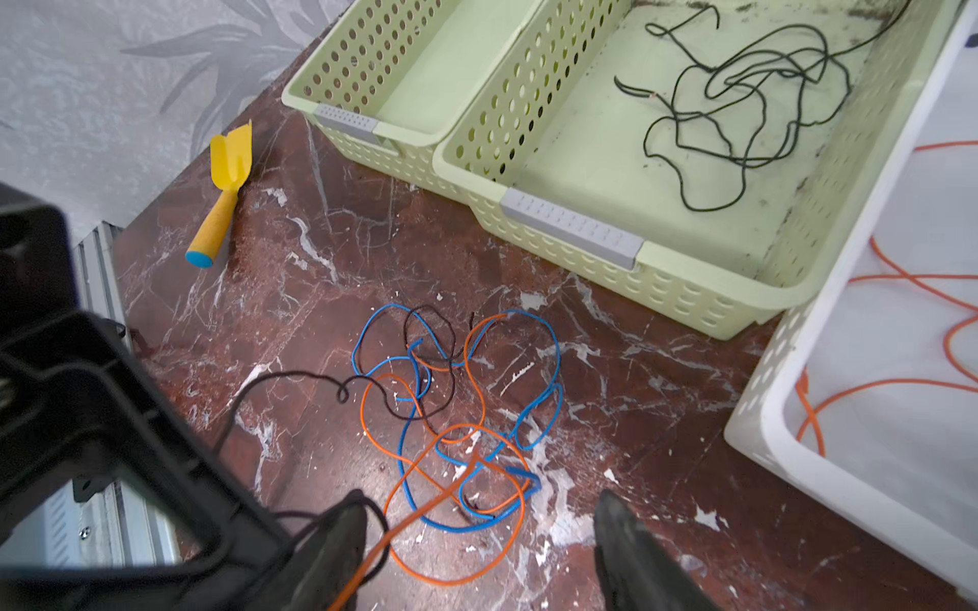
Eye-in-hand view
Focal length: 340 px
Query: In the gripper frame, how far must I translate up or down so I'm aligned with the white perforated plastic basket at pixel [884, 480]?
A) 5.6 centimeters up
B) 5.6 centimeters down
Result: B)
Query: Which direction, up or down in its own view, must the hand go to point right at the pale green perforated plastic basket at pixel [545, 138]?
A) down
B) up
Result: B)
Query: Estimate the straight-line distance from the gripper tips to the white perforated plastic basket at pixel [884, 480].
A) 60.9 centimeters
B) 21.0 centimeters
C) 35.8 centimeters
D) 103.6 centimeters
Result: B)
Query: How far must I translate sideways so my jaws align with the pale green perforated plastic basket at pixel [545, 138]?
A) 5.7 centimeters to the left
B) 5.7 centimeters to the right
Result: B)
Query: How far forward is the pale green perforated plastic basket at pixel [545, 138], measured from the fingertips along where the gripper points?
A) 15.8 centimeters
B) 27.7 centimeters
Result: B)
